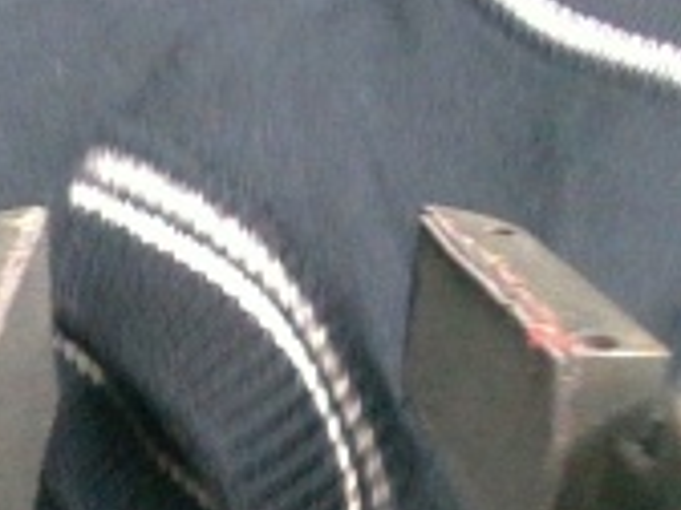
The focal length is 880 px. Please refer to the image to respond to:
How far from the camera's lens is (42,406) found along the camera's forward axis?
9.1cm

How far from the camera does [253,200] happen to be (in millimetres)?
109

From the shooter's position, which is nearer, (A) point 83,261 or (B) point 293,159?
(A) point 83,261

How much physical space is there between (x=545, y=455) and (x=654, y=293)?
0.08 m

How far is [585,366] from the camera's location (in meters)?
0.08

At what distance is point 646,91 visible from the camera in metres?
0.18

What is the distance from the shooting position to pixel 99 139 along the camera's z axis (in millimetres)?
126

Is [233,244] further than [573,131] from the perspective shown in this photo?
No

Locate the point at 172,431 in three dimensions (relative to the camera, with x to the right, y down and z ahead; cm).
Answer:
(-1.9, 2.0, 9.5)

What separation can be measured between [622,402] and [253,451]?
37mm

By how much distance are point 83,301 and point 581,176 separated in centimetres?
9.8

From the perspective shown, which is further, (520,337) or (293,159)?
(293,159)

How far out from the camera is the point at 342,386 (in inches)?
4.01

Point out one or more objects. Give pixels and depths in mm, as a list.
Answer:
- rolled striped cuff (220,439): 94 mm

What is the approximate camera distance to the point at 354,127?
5.78 inches

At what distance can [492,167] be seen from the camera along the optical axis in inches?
6.25

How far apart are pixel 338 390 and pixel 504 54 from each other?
0.318 feet

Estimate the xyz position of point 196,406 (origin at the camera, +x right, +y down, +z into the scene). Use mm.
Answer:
(-16, 17, 95)
